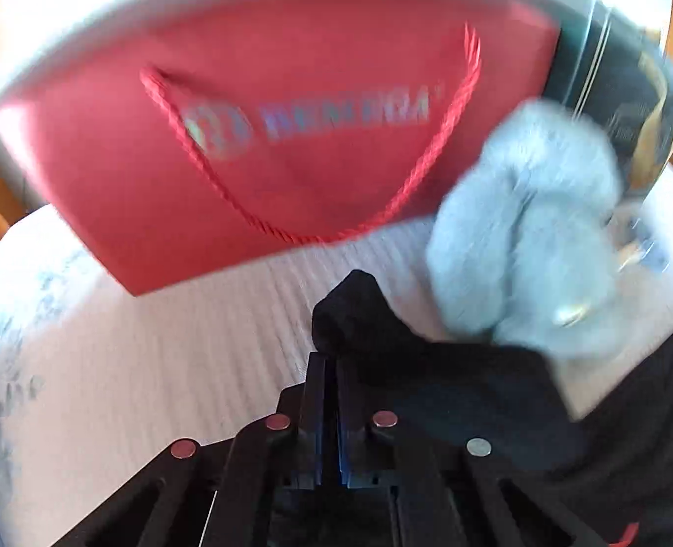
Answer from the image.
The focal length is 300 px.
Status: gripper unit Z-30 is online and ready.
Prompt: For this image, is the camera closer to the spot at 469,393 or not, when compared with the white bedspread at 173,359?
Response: Yes.

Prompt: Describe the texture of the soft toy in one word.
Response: Fluffy

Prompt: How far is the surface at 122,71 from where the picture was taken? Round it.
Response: 3 in.

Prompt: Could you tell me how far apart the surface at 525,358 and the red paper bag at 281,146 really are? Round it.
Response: 6 in.

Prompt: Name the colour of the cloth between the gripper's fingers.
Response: Black

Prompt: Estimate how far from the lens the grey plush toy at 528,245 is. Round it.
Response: 4 in.

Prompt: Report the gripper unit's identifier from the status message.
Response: Z-30

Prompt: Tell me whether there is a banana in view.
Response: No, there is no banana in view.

